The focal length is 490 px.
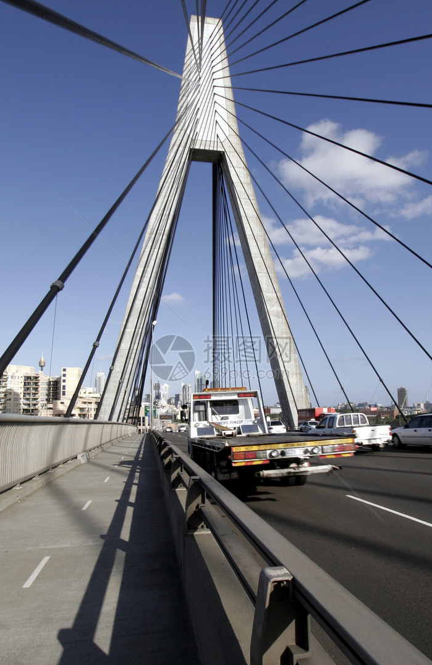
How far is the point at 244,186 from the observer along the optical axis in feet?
79.3

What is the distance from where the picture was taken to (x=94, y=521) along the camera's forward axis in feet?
26.6

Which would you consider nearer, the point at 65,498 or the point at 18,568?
the point at 18,568

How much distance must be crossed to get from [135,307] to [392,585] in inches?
926

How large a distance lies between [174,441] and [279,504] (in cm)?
2796

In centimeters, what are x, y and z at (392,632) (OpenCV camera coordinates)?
(51, 87, 138)

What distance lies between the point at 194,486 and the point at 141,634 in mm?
1433

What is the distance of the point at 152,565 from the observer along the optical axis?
5.60 meters

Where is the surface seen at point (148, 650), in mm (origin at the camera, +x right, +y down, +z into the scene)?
(-505, 2385, 3548)

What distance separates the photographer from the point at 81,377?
20123mm

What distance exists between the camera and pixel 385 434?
2012 centimetres

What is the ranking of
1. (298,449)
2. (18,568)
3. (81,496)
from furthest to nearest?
(81,496), (298,449), (18,568)

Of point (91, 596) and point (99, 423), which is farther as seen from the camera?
point (99, 423)

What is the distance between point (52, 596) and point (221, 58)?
24.1m

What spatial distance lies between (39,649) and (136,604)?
1.03 metres

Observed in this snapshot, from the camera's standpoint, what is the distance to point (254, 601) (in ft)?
7.92

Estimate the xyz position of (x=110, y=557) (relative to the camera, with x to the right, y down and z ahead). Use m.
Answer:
(-1.32, 2.81, 5.98)

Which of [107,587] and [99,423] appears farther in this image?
[99,423]

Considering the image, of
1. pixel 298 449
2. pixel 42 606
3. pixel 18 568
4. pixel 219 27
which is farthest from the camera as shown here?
pixel 219 27

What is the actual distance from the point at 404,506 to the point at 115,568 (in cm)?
541

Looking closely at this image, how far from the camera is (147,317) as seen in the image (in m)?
33.7

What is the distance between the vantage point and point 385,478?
12.1 m

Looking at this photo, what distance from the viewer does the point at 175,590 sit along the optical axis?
476cm
